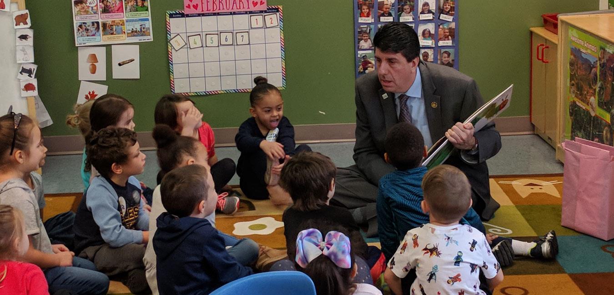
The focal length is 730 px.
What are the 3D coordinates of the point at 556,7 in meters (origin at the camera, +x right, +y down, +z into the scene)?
(1.50, -0.85, 4.36)

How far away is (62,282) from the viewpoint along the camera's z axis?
8.41 feet

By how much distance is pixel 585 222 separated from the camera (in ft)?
9.84

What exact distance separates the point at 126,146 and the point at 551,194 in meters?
2.03

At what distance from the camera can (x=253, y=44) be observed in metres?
4.45

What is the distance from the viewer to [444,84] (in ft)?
10.3

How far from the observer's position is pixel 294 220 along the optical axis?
8.18 ft

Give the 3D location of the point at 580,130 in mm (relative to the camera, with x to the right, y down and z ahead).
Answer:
(1381, -84, 3668)

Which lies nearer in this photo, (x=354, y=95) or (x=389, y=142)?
(x=389, y=142)

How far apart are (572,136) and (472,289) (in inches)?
77.1

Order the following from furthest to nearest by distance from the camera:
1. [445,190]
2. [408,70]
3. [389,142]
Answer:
[408,70]
[389,142]
[445,190]

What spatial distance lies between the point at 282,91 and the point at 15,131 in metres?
2.20

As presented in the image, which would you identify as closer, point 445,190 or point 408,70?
point 445,190

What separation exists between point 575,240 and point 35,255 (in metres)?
2.08

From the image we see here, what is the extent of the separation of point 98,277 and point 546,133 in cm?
279

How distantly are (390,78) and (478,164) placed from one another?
0.54 m

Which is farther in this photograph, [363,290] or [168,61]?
[168,61]

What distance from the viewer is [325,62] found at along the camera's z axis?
447 centimetres

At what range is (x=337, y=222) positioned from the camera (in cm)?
248

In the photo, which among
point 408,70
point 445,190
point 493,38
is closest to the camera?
point 445,190

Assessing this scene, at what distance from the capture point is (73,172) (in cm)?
423

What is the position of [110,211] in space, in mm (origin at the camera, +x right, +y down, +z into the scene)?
(-725, 238, 2678)

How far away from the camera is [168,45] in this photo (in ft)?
14.6
